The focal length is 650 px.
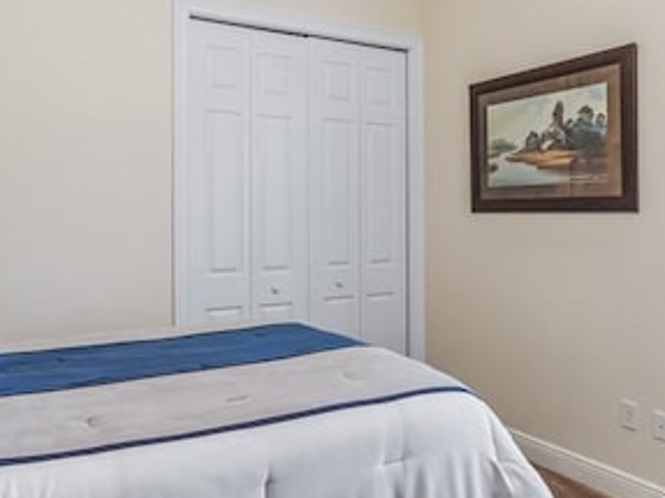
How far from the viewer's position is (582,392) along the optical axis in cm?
295

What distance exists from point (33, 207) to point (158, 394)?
155cm

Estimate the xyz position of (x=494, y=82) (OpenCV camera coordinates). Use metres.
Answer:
(0.85, -0.88, 3.33)

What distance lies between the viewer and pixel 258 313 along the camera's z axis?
347 cm

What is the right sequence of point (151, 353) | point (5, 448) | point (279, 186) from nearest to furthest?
point (5, 448)
point (151, 353)
point (279, 186)

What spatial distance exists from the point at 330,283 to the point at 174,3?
1.69 m

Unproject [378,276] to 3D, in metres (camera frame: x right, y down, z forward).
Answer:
(0.28, 0.16, 3.85)

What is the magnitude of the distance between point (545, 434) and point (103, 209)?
2358 millimetres

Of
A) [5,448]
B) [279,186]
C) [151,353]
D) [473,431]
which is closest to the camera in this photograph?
[5,448]

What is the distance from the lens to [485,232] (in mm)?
3470

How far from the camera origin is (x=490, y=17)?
3385 millimetres

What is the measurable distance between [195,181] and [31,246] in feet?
2.66

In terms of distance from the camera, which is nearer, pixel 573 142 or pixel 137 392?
pixel 137 392

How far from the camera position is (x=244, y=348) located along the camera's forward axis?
2218 millimetres

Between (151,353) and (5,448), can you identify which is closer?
(5,448)

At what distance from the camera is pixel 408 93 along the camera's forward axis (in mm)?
3865

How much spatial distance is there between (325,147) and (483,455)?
7.52ft

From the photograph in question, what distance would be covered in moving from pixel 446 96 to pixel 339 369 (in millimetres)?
2284

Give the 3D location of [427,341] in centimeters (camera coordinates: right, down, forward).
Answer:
(58, 55, 394)

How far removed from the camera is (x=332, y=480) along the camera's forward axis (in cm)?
150

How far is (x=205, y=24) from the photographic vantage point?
325 centimetres

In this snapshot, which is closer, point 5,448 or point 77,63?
point 5,448

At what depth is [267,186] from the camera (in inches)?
137
